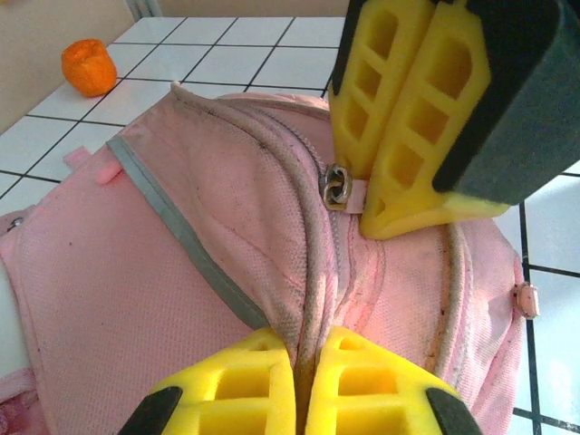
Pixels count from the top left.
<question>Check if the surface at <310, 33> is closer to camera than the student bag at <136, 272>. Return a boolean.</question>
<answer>False</answer>
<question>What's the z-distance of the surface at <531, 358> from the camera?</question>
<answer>The depth of the surface at <531, 358> is 21.6cm.</answer>
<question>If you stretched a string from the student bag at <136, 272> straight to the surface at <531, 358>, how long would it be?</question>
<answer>A string stretched from the student bag at <136, 272> to the surface at <531, 358> would measure 23.2cm.</answer>
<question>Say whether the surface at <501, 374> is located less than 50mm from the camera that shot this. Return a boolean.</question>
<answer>False</answer>
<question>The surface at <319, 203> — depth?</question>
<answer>The range from the camera to the surface at <319, 203> is 9.2cm.</answer>
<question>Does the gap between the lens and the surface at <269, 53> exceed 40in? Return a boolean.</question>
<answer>False</answer>
